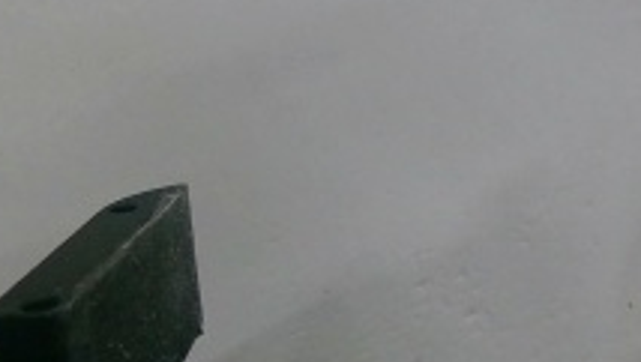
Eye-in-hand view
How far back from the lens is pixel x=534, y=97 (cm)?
16.6 cm.
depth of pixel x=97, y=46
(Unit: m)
Maybe 0.169 m.
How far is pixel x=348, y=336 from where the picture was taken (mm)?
Approximately 134 mm.
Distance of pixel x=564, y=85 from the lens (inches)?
The camera is 6.6 in from pixel x=564, y=85.
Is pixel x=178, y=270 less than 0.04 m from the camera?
no
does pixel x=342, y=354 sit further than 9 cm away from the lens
yes
